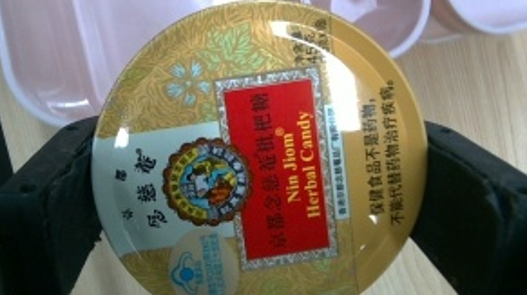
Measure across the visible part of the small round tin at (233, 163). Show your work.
Physical size ≈ 6.7 cm
Opposite edges: (93, 163), (424, 163)
Apparent size = 424 - 93 = 331 px
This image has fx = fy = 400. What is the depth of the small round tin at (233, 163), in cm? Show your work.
Depth = focal length × physical size / apparent size = 400 × 6.7 / 331 = 8.1 cm
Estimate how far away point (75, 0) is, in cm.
25.4
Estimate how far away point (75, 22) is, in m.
0.253
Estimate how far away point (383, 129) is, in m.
0.078
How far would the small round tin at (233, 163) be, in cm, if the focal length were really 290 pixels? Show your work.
Depth = focal length × physical size / apparent size = 290 × 6.7 / 331 = 5.9 cm
